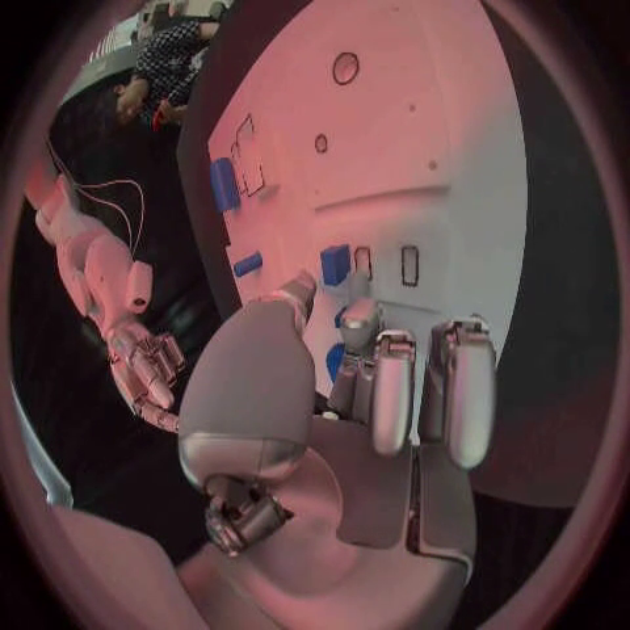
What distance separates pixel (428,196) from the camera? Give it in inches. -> approx. 3.5 in
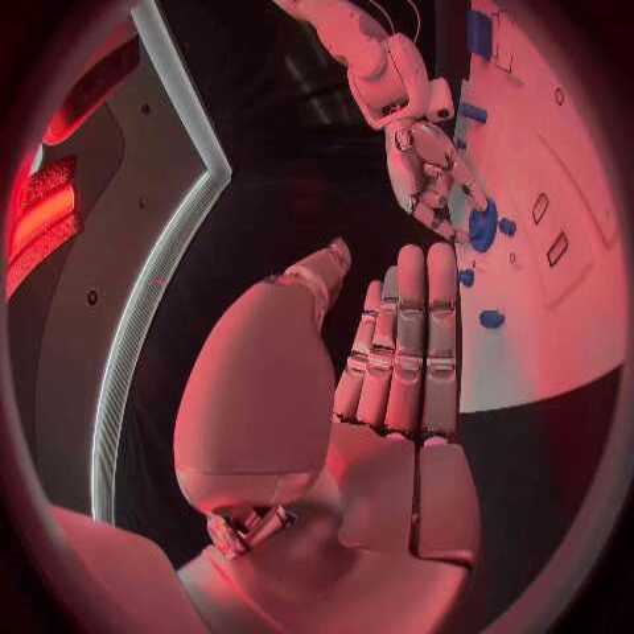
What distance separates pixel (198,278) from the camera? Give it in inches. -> approx. 41.2 in
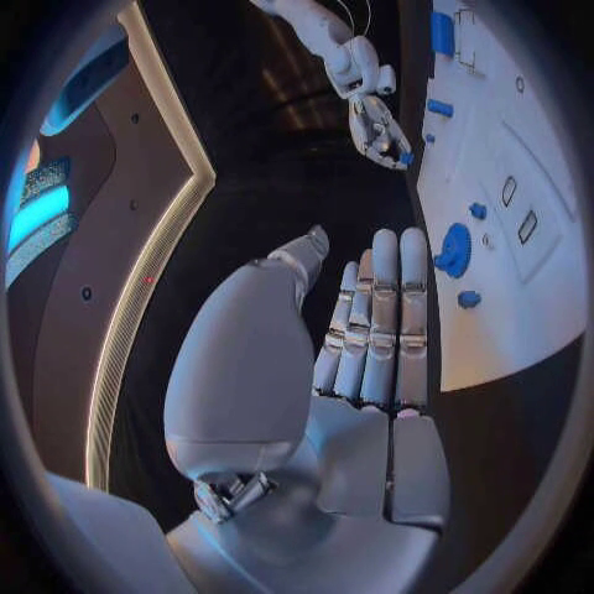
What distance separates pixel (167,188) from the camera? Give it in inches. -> approx. 45.5 in
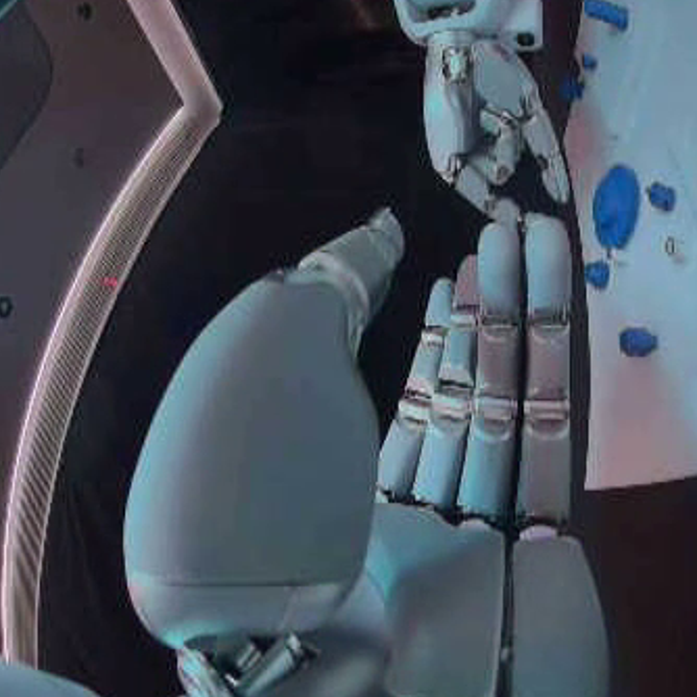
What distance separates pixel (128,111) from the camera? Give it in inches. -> approx. 41.4 in
